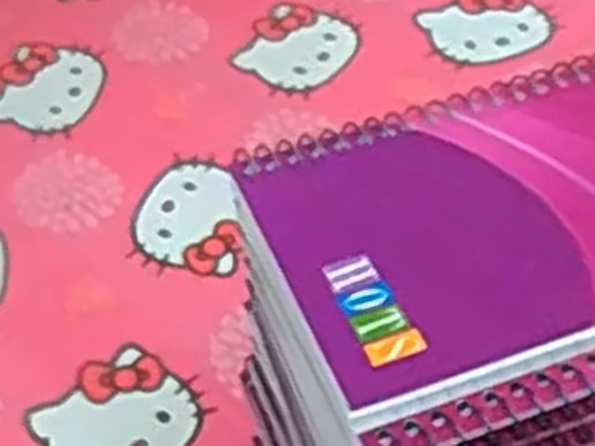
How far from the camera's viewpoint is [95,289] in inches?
25.06

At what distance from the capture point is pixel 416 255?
0.280 metres

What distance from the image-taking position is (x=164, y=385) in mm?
592

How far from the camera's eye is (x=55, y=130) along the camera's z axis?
72.2cm

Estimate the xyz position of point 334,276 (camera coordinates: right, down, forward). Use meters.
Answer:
(0.009, 0.013, 0.273)

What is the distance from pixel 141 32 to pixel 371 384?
1.844 feet

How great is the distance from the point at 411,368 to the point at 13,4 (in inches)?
24.06

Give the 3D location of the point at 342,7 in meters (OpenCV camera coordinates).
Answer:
(0.030, -0.148, 0.801)

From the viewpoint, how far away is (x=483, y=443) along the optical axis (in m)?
0.264

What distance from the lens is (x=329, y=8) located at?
802 millimetres

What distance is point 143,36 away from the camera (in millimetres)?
773

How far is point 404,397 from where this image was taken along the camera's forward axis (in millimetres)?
254

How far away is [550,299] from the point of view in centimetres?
26.9

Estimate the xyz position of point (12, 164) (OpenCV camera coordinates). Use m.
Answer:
(-0.175, -0.036, 0.700)
